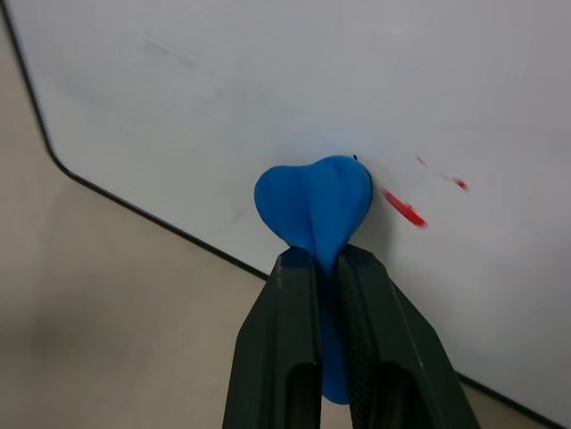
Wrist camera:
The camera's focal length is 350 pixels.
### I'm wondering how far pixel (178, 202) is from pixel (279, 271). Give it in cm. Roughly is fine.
9 centimeters

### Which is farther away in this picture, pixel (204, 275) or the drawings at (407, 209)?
Pixel (204, 275) is the farther one.

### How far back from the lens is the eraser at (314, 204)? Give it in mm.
The camera is 97 millimeters from the eraser at (314, 204).

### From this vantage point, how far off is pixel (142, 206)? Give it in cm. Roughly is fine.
Its depth is about 17 centimeters.

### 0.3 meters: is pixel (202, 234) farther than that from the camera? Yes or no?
No

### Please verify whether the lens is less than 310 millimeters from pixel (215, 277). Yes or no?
Yes

